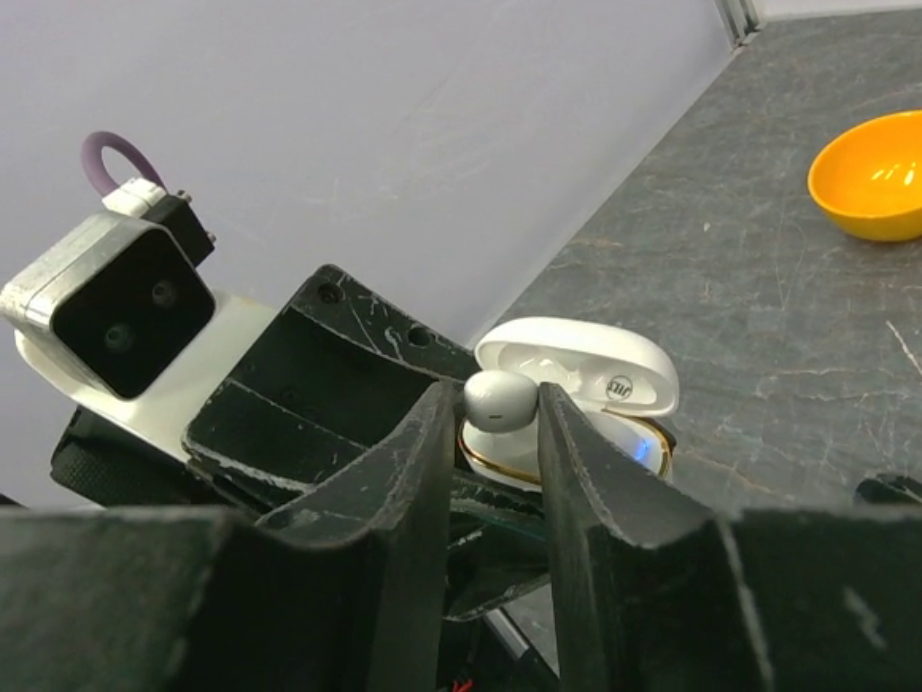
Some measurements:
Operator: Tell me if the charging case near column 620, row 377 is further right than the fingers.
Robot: yes
